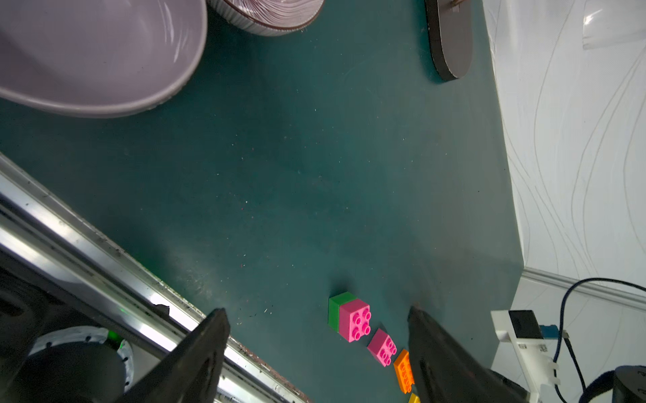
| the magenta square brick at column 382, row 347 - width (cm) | 3.6 |
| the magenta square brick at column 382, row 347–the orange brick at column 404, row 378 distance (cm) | 11.5 |
